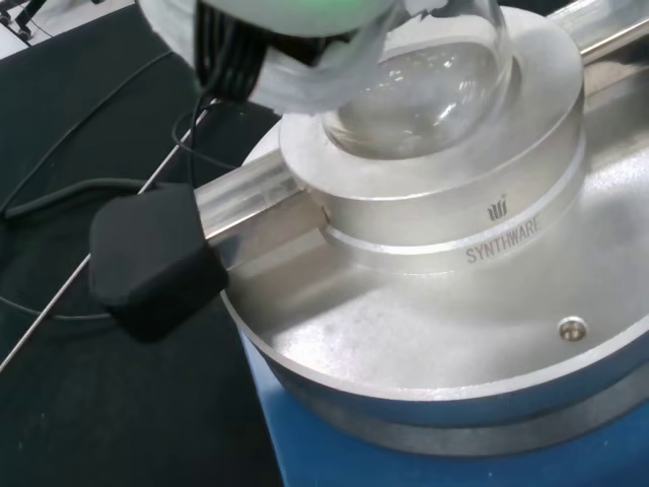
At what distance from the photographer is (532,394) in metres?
0.127

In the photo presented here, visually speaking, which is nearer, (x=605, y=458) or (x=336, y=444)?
(x=605, y=458)

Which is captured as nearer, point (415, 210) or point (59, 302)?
point (415, 210)

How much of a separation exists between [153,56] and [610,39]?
0.431m

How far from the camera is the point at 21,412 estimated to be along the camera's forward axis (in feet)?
0.971

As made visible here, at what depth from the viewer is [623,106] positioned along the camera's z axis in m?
0.166

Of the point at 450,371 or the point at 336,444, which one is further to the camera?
the point at 336,444

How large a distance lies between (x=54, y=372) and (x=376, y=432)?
21.1 centimetres

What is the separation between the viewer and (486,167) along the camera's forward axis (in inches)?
5.23

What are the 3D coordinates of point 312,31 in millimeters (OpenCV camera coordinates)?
(-2, -36, 104)

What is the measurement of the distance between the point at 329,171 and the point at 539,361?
0.208 feet

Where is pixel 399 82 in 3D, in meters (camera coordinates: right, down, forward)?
(0.016, -0.037, 0.142)

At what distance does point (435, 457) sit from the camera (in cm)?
15.3

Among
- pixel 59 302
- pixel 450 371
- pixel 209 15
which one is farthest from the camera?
pixel 59 302

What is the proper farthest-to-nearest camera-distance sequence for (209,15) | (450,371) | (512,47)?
(512,47), (450,371), (209,15)

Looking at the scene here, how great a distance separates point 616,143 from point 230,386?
7.11 inches

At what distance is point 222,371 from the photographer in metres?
0.274

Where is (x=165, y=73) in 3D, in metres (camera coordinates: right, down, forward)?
(-0.127, -0.134, 0.488)

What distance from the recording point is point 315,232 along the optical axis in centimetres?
17.0

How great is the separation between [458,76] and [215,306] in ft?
0.640

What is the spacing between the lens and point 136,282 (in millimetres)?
147

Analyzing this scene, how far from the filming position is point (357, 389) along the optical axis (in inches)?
5.35

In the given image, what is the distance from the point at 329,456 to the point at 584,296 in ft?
0.260
